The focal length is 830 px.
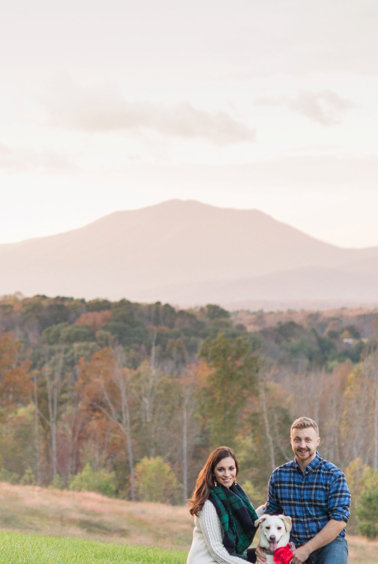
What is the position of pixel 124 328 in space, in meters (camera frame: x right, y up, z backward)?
(-5.89, -4.22, -77.00)

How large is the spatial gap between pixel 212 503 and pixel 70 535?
2167 centimetres

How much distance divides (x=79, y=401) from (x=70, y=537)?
4058cm

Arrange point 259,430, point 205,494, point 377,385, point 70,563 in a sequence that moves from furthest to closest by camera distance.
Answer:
point 377,385 → point 259,430 → point 70,563 → point 205,494

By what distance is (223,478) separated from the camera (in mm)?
8333

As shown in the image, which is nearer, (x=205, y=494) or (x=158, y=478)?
(x=205, y=494)

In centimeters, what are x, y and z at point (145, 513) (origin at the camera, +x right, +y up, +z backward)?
(-172, -928, -3479)

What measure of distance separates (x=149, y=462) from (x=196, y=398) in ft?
19.1

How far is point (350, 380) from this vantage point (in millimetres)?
69170

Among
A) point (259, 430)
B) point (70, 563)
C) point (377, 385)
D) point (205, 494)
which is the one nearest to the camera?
point (205, 494)

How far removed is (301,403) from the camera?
65136 mm

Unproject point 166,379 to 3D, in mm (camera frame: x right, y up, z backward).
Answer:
(-1660, -7157, -62736)

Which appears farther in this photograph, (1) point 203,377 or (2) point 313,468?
(1) point 203,377

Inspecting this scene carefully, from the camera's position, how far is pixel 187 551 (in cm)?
2666

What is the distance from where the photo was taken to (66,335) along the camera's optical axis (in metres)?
75.2

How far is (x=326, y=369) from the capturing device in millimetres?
78882

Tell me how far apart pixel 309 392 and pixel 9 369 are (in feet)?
76.8

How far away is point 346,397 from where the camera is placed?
6673 cm

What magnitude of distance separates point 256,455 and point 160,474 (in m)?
6.92

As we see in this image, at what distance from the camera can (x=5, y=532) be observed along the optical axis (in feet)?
63.1

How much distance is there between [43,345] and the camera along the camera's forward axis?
73099 millimetres

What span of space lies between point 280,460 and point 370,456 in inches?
531

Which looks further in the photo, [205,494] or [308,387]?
[308,387]
